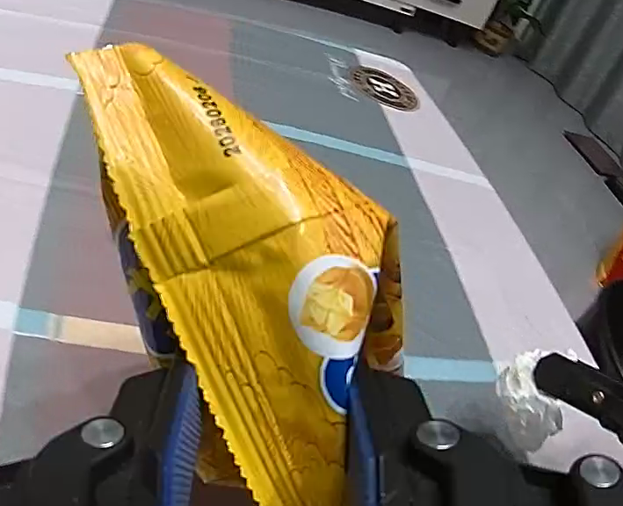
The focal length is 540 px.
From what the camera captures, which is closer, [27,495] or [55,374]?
[27,495]

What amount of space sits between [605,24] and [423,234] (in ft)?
8.15

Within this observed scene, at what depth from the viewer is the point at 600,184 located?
73.08 inches

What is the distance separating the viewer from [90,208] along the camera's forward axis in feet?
0.95

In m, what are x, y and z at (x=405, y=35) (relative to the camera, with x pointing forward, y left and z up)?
(2.101, -0.404, 0.894)

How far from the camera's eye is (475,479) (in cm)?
7.0

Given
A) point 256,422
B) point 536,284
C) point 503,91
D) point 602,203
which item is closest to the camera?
point 256,422

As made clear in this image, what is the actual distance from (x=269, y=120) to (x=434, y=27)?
6.837ft

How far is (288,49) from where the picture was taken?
53.7cm

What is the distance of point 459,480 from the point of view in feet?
0.23

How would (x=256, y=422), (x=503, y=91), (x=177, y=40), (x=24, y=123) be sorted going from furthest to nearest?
(x=503, y=91) → (x=177, y=40) → (x=24, y=123) → (x=256, y=422)

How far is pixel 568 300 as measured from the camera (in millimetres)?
1216

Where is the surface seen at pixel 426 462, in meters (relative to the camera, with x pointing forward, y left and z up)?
(0.076, -0.018, -0.032)

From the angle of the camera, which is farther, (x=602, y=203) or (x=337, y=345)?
(x=602, y=203)

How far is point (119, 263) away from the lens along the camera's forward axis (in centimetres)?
27.4

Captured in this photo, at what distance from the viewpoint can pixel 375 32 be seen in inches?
78.32

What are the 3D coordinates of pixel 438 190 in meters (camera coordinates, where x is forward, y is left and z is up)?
(0.452, -0.108, 0.052)

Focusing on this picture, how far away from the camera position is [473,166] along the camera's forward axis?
1.677 feet

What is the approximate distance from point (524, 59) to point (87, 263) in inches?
113.98

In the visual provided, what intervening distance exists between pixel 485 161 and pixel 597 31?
137.0cm

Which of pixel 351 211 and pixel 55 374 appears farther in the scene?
pixel 55 374

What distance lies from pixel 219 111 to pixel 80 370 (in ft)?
0.56

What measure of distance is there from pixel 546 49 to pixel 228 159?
292.3 cm
